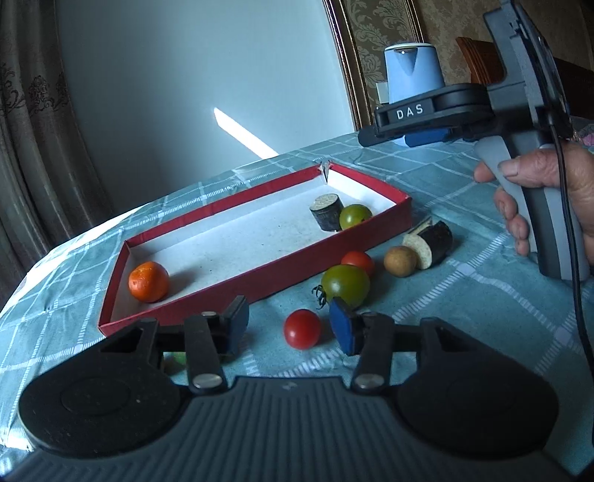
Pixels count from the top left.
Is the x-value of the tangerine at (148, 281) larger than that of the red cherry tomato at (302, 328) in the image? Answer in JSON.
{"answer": "no"}
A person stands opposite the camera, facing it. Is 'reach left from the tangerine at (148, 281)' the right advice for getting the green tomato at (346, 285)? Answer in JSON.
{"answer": "yes"}
